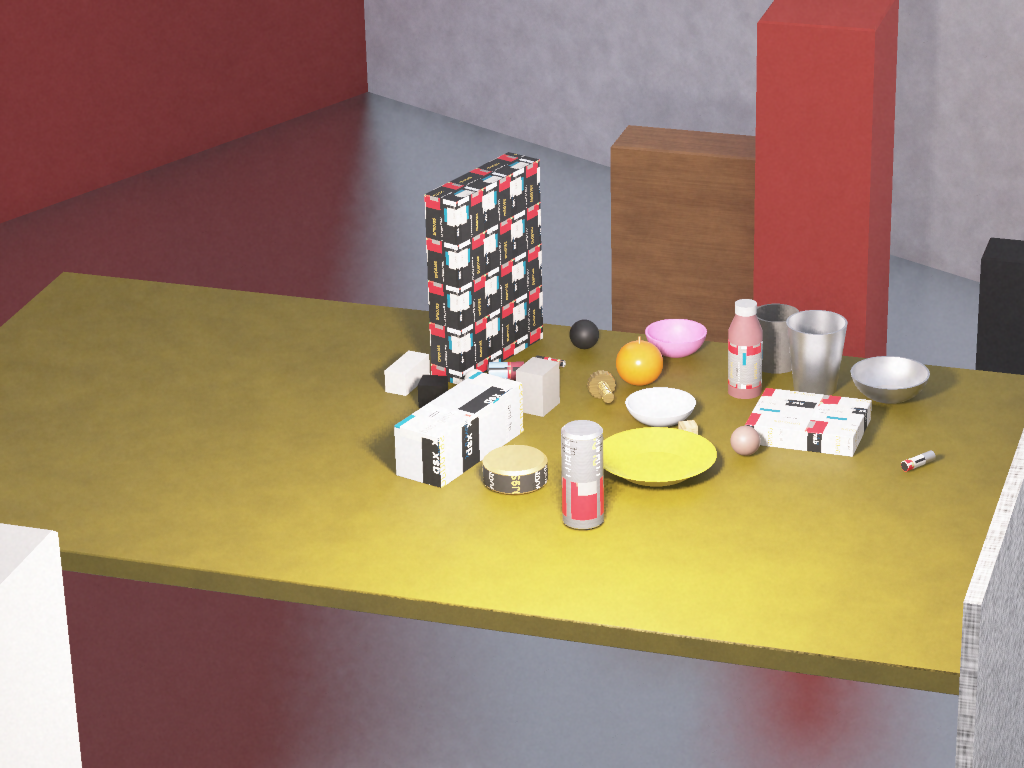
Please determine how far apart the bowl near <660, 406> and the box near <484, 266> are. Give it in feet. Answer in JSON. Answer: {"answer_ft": 1.0}
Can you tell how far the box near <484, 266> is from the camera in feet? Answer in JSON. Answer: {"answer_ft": 13.2}
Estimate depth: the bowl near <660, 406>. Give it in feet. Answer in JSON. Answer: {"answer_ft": 13.0}
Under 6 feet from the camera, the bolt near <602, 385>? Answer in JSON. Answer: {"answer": false}
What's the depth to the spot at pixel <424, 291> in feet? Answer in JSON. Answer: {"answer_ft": 21.9}
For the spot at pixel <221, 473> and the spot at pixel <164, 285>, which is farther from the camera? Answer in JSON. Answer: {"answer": "spot at pixel <164, 285>"}
